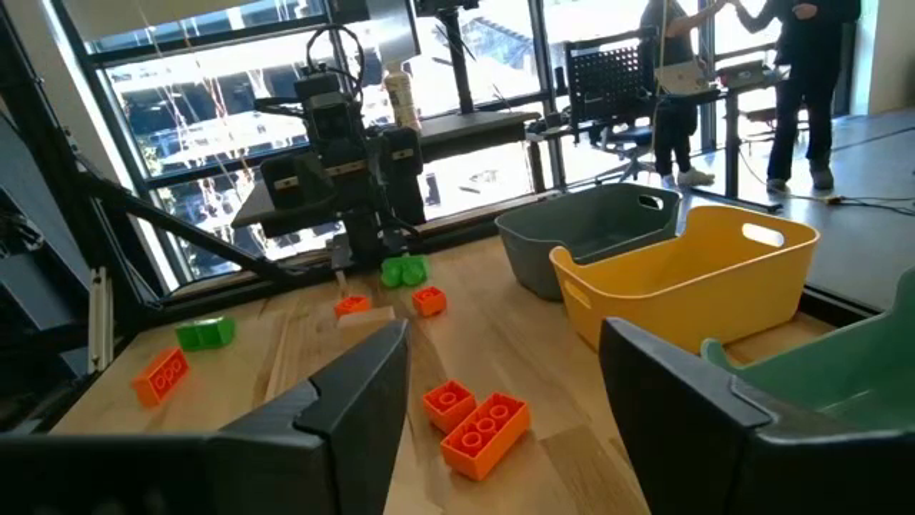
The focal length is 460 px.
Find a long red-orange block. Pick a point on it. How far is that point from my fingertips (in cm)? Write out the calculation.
Where the fingertips would meet: pixel (511, 339), depth ≈ 10.9 cm
Long red-orange block: pixel (493, 427), depth ≈ 32.6 cm
Ahead = object depth − fingertip depth = 32.6 − 10.9 = 21.7 cm
Right of the fingertips ≈ 0.9 cm
Down from the fingertips ≈ 9.9 cm
Distance = √(ahead² + right² + down²) = √(21.7² + 0.9² + 9.9²) = 23.9 cm
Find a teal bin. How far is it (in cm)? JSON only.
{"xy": [844, 376], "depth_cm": 30.5}
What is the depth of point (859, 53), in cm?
375.6
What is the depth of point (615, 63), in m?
2.422
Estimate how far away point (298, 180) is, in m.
0.548
